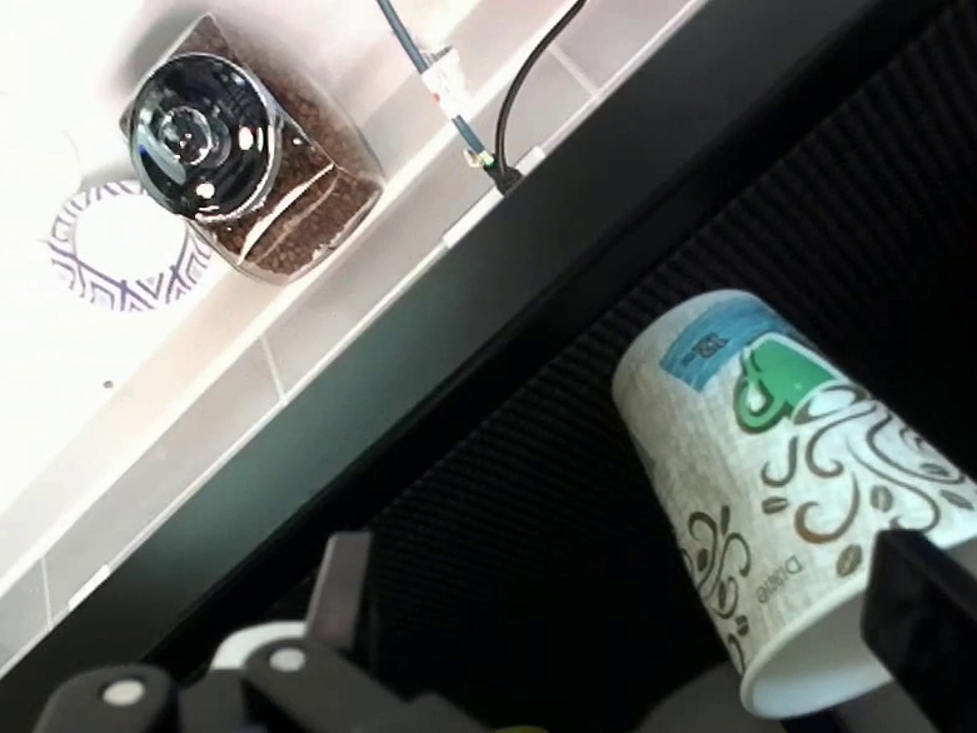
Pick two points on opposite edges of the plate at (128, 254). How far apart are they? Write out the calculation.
Physical size ≈ 15.4 cm
Opposite edges: (64, 205), (185, 300)
Size in the image = sqrt((185 - 64)^2 + (300 - 205)^2) = 154 px
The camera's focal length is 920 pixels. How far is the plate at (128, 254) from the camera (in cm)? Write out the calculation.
Distance = focal length * physical size / size in the image = 920 * 15.4 / 154 = 92.0 cm
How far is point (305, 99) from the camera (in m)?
0.801
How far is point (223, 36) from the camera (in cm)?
75.4
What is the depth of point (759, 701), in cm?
25.7
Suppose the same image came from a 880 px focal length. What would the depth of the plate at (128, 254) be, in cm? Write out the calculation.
Distance = focal length * physical size / size in the image = 880 * 15.4 / 154 = 88.0 cm
